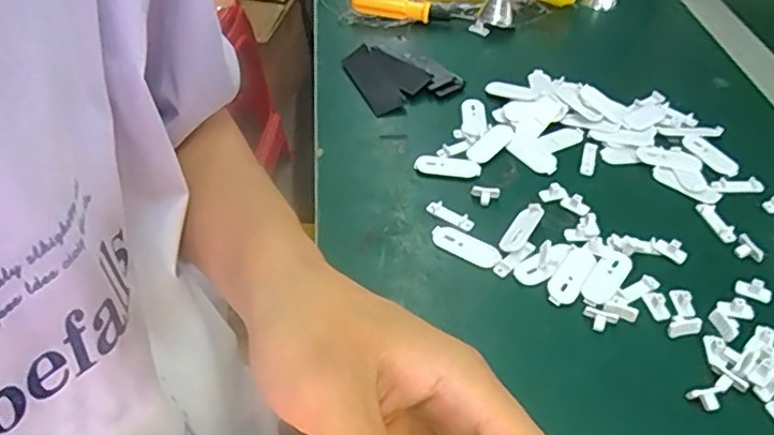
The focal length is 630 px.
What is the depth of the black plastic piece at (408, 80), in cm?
57.6
